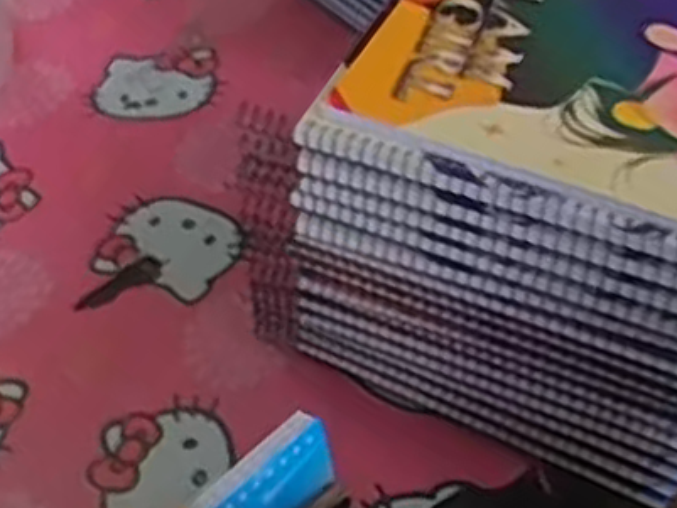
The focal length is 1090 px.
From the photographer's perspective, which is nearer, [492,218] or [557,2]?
[492,218]

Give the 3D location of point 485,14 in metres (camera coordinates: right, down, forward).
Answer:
(0.066, -0.108, 0.496)

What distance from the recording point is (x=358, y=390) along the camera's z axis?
582mm

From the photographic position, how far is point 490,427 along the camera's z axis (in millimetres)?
554

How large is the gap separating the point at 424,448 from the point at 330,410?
0.051 m

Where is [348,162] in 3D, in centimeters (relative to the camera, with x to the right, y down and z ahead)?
(0.4, -3.8, 45.7)

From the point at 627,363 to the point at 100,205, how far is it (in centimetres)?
34.5

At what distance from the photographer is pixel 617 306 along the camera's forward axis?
443 millimetres

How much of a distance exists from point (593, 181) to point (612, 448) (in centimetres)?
15.2

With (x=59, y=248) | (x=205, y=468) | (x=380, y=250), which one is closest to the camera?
(x=380, y=250)

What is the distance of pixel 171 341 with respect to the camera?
60.6cm

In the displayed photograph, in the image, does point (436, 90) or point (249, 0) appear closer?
point (436, 90)

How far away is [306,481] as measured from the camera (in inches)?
15.63

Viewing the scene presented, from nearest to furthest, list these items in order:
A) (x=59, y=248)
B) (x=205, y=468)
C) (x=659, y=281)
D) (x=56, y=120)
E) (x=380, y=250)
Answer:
(x=659, y=281) < (x=380, y=250) < (x=205, y=468) < (x=59, y=248) < (x=56, y=120)

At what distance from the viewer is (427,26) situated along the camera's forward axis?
19.39 inches

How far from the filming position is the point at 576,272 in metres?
0.440

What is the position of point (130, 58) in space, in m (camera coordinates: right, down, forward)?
(-0.148, -0.139, 0.767)

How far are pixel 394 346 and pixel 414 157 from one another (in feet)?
0.424

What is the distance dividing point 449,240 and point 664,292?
86 mm

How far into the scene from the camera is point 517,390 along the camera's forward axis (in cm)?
52.0

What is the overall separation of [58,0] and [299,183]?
16.45 inches

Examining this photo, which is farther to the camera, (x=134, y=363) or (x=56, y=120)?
(x=56, y=120)

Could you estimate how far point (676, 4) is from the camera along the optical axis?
48.9 centimetres
